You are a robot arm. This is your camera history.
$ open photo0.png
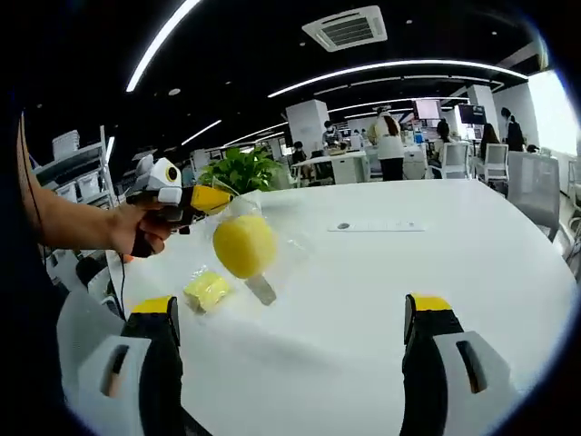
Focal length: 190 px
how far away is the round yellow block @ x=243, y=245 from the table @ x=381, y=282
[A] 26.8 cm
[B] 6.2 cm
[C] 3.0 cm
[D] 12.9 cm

A

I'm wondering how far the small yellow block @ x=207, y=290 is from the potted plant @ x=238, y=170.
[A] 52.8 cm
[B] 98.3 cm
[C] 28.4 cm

A

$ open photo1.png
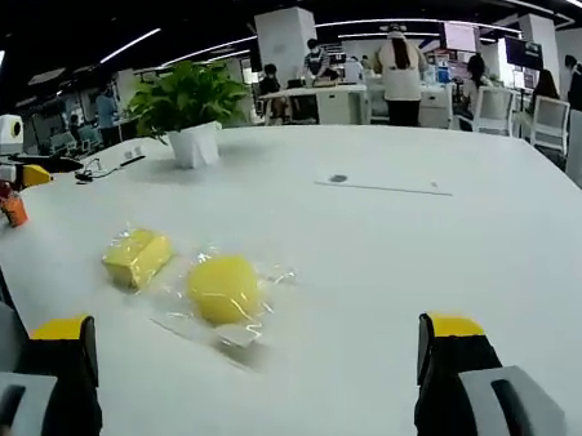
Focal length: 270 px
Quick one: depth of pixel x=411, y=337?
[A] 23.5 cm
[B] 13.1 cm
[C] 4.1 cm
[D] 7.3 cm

A

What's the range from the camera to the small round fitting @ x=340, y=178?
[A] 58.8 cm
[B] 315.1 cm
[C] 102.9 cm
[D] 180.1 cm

A

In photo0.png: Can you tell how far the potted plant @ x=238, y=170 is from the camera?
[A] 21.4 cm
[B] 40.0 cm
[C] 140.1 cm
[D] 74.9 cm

D

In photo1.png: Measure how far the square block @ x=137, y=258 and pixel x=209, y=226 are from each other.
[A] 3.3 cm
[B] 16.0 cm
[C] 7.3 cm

B

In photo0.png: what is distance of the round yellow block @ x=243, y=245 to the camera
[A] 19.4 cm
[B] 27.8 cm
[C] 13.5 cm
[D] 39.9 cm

A

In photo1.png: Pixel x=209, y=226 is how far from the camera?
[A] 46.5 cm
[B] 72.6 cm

A

